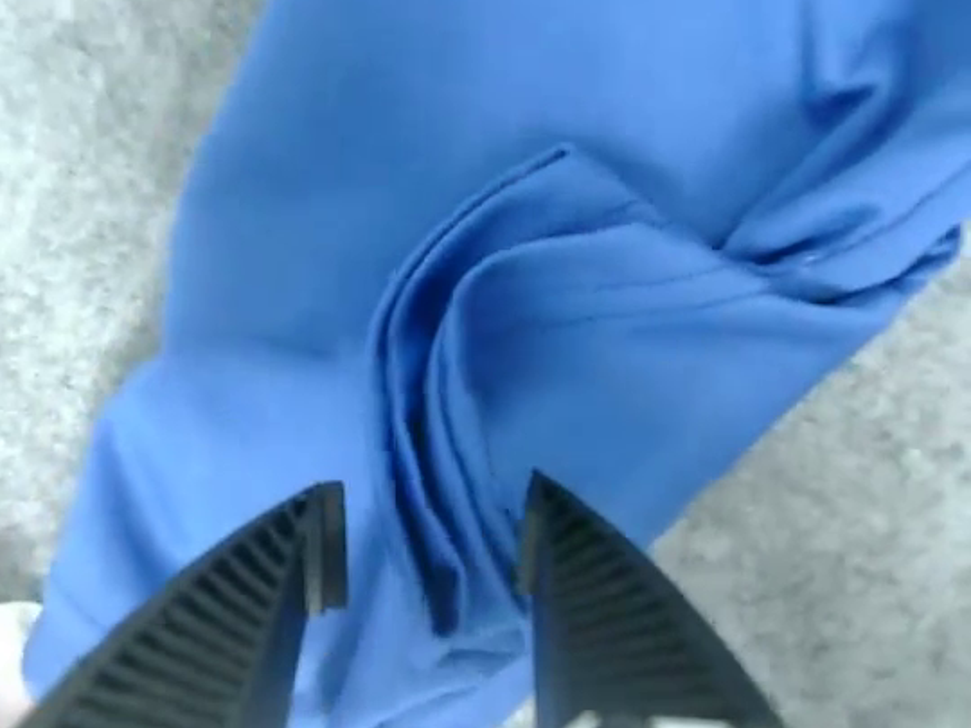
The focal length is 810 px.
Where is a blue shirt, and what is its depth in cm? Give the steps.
Pixel: (540, 204)
Opposite edges: (178, 204), (784, 410)
Span in pixels = sqrt((784 - 178)^2 + (410 - 204)^2) = 640 px
Real span ≈ 12.6 cm
Depth = focal length * real span / span in pixels = 810 * 12.6 / 640 = 15.9 cm
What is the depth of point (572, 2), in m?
0.16
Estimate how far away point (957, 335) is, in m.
0.16
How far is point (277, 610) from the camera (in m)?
0.10
